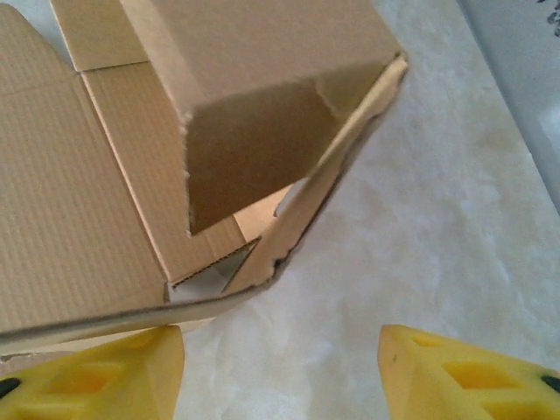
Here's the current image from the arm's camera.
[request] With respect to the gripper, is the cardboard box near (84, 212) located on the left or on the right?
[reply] left
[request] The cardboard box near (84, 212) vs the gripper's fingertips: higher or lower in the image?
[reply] higher
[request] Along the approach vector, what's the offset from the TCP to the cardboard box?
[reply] 104 mm
